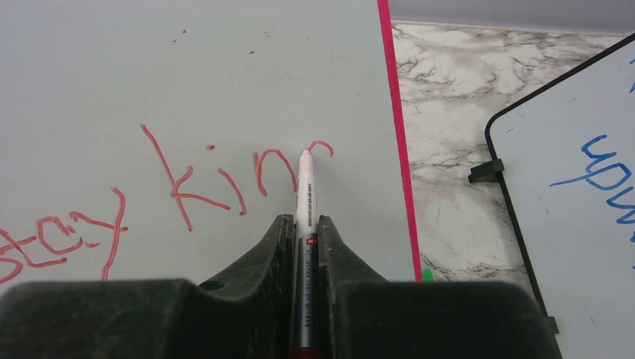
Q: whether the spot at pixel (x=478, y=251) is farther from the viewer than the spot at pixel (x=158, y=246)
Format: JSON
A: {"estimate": true}
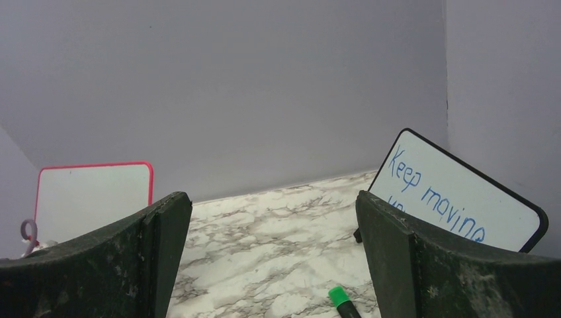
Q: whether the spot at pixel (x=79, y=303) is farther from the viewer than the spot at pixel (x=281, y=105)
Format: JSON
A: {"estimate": false}
